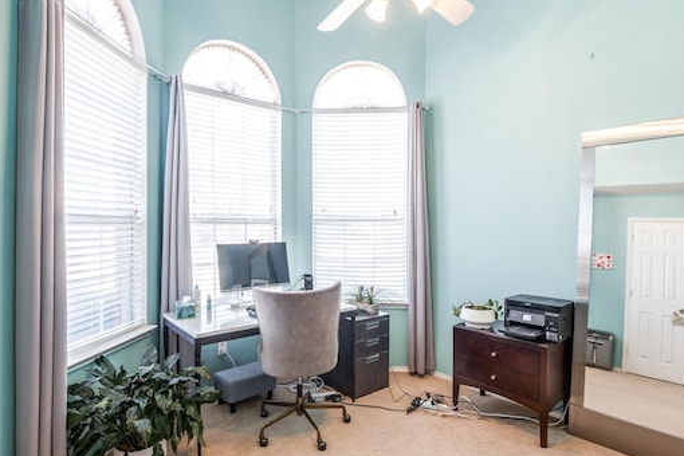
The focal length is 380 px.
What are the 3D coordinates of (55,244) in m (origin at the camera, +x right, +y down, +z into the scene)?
(-1.30, 0.08, 1.76)

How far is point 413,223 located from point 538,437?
184cm

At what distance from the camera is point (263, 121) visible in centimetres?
362

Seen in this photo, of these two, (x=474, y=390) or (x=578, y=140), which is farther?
(x=474, y=390)

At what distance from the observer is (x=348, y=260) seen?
3709mm

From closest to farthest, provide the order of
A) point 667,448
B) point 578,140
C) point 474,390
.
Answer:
1. point 667,448
2. point 578,140
3. point 474,390

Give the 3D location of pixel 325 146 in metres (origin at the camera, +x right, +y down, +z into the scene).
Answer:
(-0.16, -0.78, 3.74)

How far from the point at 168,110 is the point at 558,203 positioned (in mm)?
2935

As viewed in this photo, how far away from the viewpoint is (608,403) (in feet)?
7.64

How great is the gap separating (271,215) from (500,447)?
259cm

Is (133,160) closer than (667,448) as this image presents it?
No

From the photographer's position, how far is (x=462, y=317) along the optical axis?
111 inches

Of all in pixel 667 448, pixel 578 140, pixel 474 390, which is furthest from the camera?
pixel 474 390

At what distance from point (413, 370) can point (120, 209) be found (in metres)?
2.70

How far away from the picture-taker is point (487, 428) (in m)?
2.52

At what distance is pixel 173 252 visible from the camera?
9.22 feet

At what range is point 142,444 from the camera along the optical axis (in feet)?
6.22

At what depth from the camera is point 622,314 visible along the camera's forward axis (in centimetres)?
235

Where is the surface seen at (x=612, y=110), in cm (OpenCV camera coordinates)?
(175, -76, 248)

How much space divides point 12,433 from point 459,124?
3.48 metres

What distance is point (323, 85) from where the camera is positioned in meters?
3.76

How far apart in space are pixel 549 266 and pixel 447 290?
2.95ft

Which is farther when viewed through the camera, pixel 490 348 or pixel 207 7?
pixel 207 7
